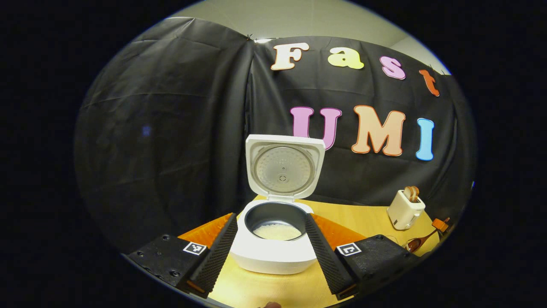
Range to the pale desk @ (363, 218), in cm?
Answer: 49.8 cm.
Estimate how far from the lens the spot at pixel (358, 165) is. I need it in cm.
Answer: 66.3 cm.
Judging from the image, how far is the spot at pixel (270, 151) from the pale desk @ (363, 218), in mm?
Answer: 588 mm.
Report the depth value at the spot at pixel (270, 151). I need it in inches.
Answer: 15.0 in.
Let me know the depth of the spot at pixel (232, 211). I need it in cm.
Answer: 84.5 cm.
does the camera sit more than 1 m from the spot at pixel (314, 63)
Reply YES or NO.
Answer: NO.
